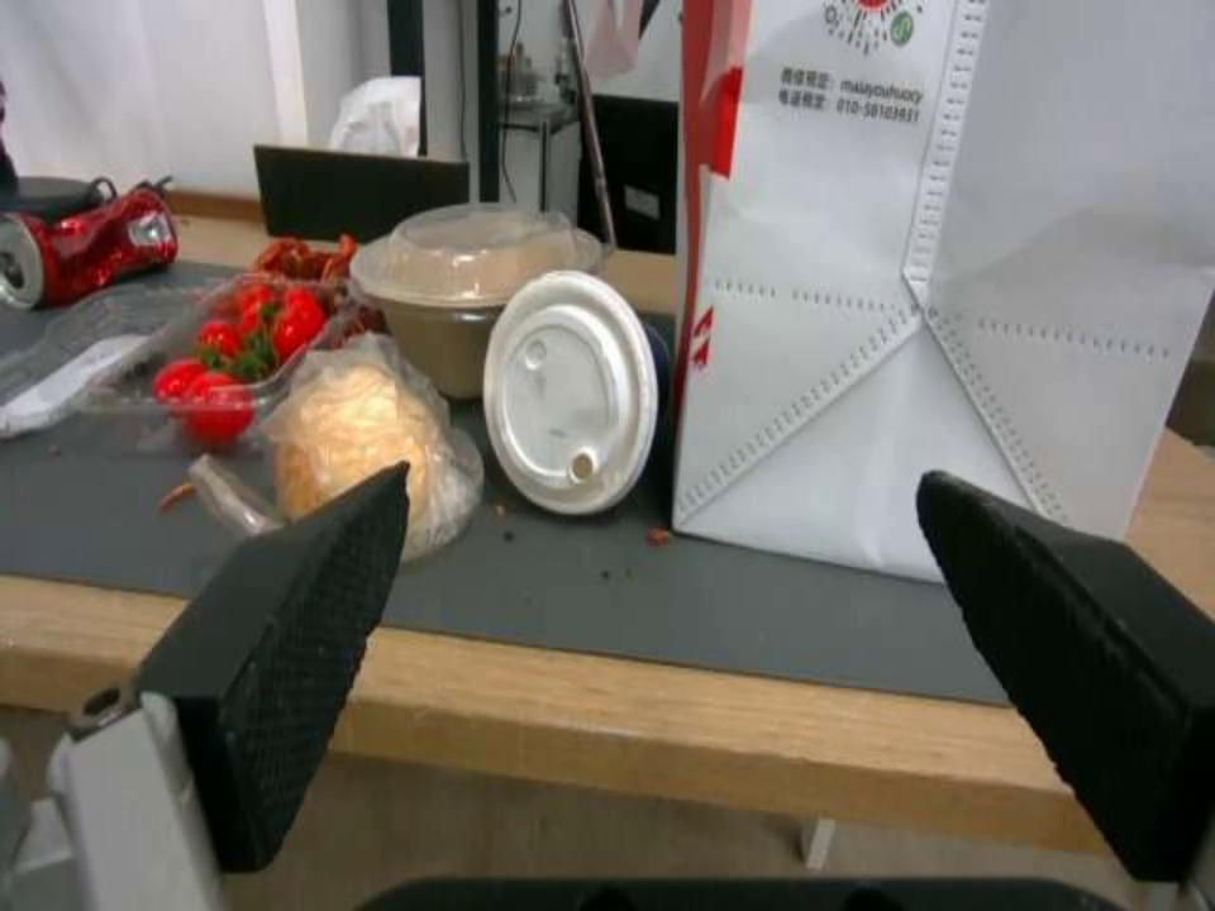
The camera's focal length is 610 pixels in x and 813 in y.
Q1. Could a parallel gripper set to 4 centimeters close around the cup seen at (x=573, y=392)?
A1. Nope.

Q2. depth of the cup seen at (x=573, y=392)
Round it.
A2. 30 centimeters.

